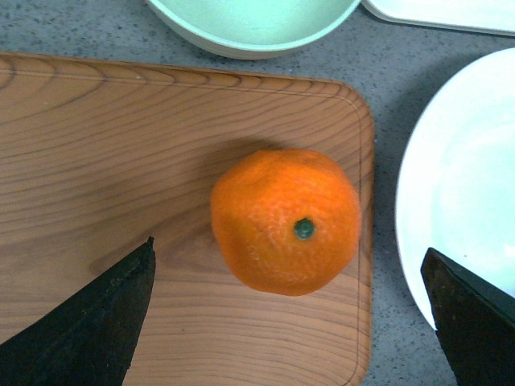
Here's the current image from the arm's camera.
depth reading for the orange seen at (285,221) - 130 mm
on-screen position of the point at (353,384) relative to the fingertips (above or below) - below
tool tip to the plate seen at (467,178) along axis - 133 mm
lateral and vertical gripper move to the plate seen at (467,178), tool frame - 146 mm to the right, then 39 mm down
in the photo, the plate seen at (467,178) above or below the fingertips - above
